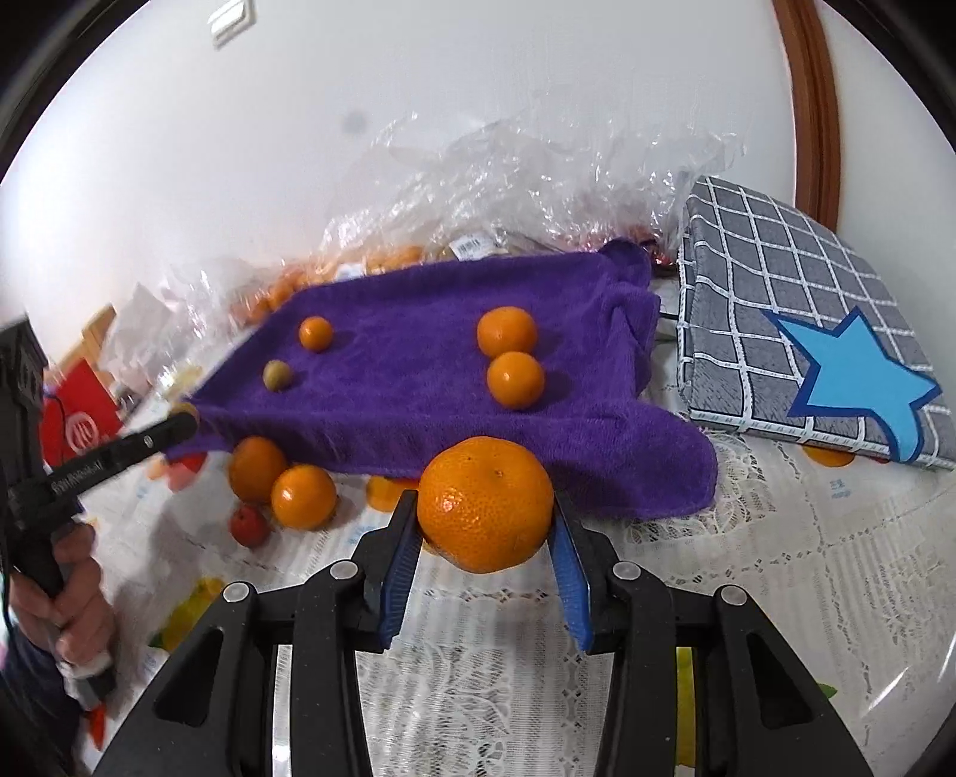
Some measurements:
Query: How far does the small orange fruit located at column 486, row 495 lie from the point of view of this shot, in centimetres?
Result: 10.1 centimetres
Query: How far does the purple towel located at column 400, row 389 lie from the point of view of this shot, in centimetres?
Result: 24.3 centimetres
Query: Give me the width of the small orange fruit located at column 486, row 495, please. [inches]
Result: 1.6 inches
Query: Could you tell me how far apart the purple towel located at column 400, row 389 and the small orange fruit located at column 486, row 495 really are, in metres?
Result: 0.157 metres
